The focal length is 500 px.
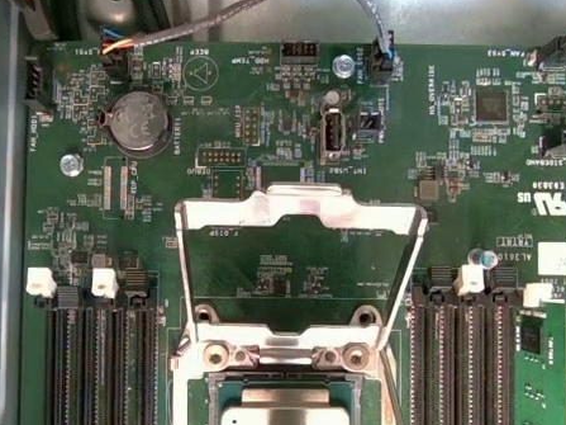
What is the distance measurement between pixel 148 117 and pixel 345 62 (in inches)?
2.77

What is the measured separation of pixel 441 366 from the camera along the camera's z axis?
0.17 m

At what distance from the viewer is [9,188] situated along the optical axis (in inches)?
6.47

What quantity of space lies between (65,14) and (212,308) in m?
0.12

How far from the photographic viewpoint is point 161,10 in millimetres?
193

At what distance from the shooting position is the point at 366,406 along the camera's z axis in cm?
16.6

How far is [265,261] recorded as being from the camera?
172mm

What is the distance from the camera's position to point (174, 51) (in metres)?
0.18

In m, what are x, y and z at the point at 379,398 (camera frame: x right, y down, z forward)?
(0.033, 0.063, 0.167)

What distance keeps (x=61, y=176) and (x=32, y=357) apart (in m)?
0.06

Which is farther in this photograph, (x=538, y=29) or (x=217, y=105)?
(x=538, y=29)

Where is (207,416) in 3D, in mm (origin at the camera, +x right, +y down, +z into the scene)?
(-26, 69, 163)

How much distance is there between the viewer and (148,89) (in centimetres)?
17.7

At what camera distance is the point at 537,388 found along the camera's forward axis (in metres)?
0.15

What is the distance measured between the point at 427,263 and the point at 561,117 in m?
0.07

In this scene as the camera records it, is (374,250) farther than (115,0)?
No
